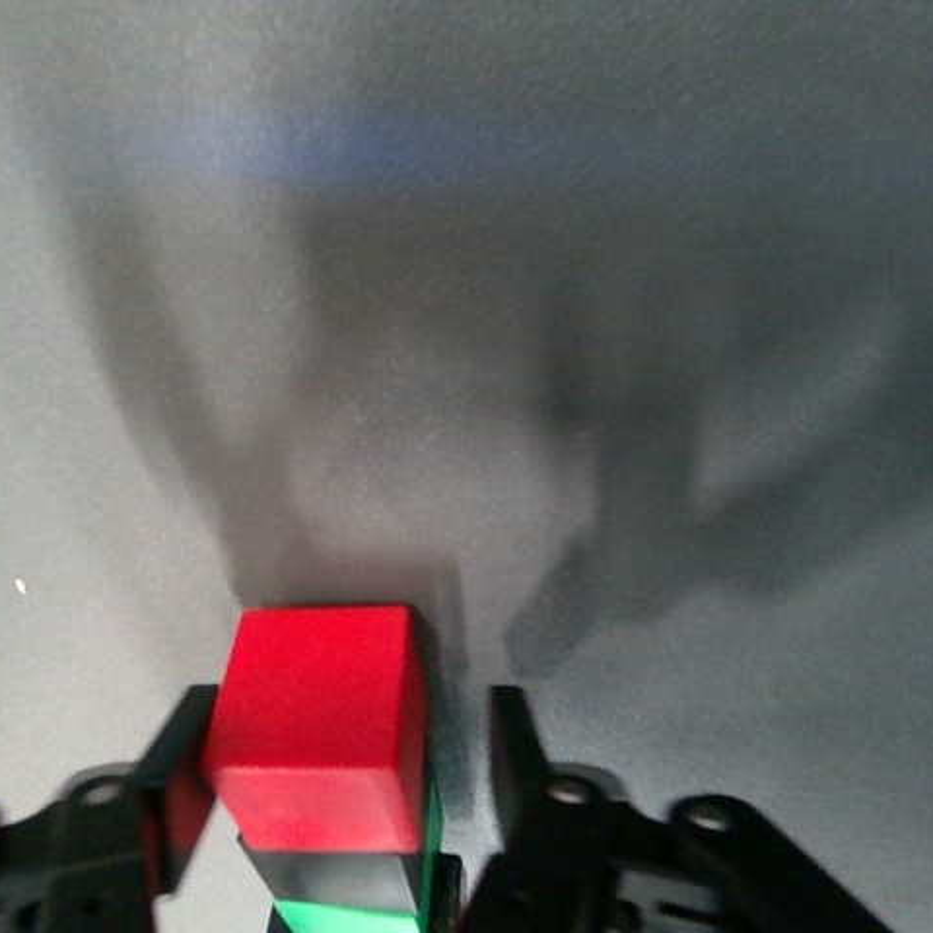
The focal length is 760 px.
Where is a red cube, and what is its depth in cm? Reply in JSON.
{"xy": [315, 743], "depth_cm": 13.2}
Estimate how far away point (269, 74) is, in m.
0.093
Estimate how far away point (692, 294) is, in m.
0.102
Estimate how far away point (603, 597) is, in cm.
14.0
